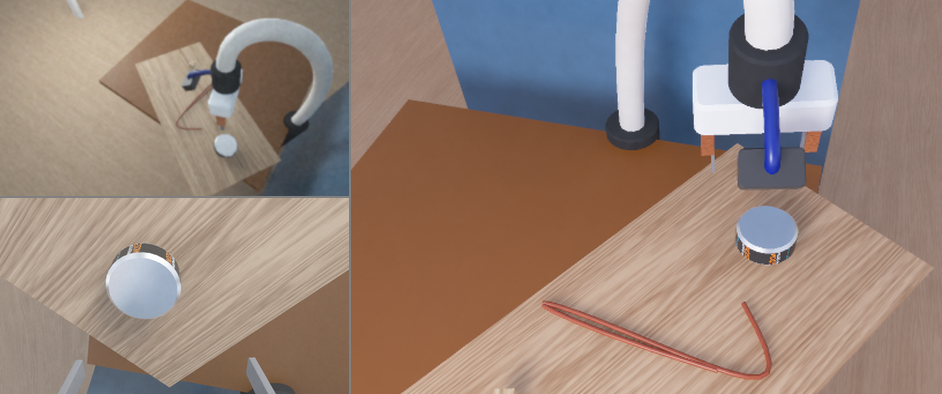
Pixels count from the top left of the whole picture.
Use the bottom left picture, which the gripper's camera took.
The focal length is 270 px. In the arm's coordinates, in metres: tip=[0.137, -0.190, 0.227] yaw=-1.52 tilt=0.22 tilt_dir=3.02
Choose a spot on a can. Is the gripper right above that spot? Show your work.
Can: at (144, 281)
Going straight down, the gripper lands at: (170, 246)
Offset right in the picture ≈ -0.028 m
Offset up in the picture ≈ -0.026 m
Picture right, in the arm's axes = (cos(yaw), sin(yaw)) = (cos(-1.52), sin(-1.52)) = (0.051, -0.999)
Picture up, in the arm's axes = (-sin(yaw), cos(yaw)) = (0.999, 0.051)
Move = offset right × picture right + offset up × picture up = -0.028 × (0.051, -0.999) + (-0.026) × (0.999, 0.051) = (-0.027, 0.027) m
Target = tip + move = (0.137, -0.190) + (-0.027, 0.027) = (0.110, -0.163) m
Length of the move = √((-0.027)² + 0.027²) = 0.038 m
Lined up (within 0.02 m)? 0.038 ≥ 0.02, so no
